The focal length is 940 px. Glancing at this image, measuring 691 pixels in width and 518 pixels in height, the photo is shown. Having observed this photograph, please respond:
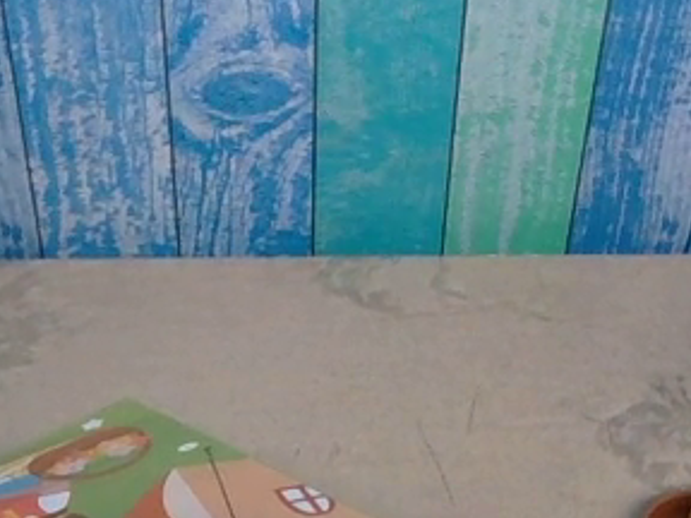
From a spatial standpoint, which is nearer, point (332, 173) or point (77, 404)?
point (77, 404)

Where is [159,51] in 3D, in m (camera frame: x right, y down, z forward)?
(-0.117, -0.130, 0.601)

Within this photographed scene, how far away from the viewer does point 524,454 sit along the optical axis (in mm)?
500

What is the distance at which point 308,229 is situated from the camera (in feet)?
2.208

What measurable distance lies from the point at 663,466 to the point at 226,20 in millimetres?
372

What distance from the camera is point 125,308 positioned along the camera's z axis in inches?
23.72

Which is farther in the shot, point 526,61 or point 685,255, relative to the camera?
point 685,255

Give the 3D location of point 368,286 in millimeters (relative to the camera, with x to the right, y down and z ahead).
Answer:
(16, 19, 631)

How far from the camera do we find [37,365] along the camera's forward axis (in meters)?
0.554

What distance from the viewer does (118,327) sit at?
585 millimetres

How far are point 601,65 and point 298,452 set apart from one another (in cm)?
33.1

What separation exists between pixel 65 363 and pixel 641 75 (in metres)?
0.417

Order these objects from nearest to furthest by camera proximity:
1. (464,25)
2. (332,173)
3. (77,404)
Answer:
(77,404), (464,25), (332,173)

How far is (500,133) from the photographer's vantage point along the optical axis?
64.7 cm

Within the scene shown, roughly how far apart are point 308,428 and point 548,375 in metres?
0.150

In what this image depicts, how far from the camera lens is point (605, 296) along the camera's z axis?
631 mm

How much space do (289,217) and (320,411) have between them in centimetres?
18.5

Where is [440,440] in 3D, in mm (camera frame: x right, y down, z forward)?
(52, 99, 508)

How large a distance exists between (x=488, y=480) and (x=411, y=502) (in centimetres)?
4.3

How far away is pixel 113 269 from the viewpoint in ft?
2.100

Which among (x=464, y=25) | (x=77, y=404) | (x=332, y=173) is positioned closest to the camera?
(x=77, y=404)

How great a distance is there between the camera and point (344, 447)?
503 mm

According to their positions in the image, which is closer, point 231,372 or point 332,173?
point 231,372
